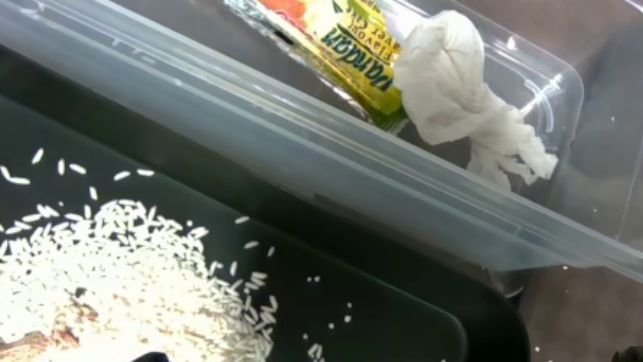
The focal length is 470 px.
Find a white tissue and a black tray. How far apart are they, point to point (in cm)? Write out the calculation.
White tissue: at (453, 107), depth ~ 19.4 cm
Black tray: at (431, 318), depth ~ 22.0 cm
Gap in the image plane ~ 9.3 cm
Depth gap = 22.0 - 19.4 = 2.6 cm
Total distance = sqrt(gap in the image plane**2 + depth gap**2) = sqrt(9.3**2 + 2.6**2) = 9.7 cm
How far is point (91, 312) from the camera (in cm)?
18.7
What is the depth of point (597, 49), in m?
0.23
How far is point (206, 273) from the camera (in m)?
0.20
